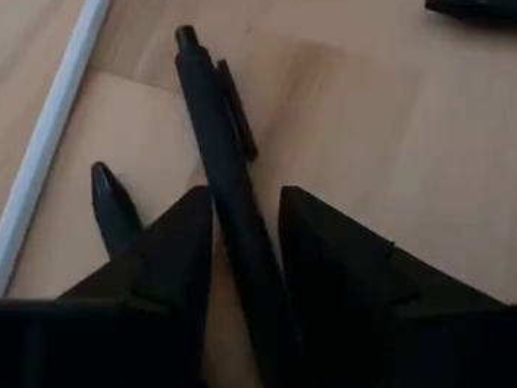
tool tip to the black pen at pixel column 229, row 193: 0.007 m
